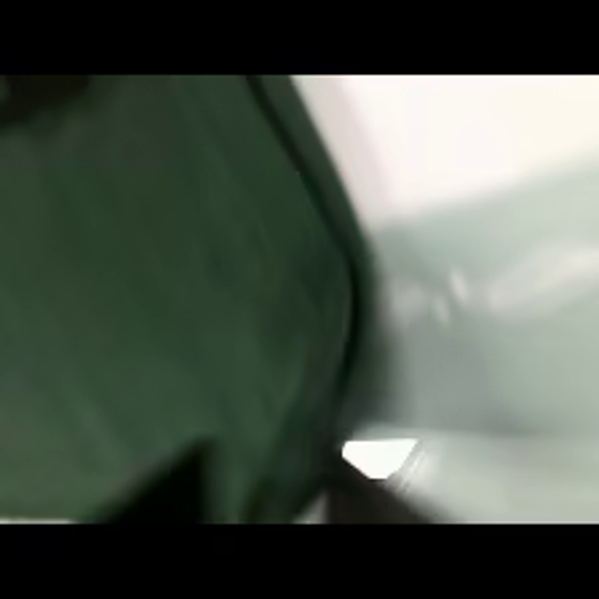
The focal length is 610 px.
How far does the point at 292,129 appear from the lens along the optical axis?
0.15 m

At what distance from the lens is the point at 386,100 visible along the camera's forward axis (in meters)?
0.13

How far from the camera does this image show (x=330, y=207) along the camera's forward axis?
0.494 ft

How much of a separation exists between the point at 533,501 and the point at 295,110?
0.379 ft

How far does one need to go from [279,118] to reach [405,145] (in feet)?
0.11

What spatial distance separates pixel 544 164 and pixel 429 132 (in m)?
0.02

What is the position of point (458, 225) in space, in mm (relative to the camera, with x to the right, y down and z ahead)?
(43, -23, 133)

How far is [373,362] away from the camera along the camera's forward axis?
16.8 centimetres

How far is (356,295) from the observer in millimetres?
159

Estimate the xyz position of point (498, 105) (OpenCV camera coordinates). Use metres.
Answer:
(0.046, -0.044, 0.118)

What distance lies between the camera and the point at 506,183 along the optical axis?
0.406ft

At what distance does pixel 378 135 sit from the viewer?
13.4cm

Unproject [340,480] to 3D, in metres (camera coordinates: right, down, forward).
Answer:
(0.021, 0.038, 0.156)

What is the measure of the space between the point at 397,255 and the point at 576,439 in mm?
60

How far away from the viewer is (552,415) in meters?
0.14

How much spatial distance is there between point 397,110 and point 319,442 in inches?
3.99

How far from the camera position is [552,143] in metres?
0.12

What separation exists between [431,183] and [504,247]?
0.067 feet
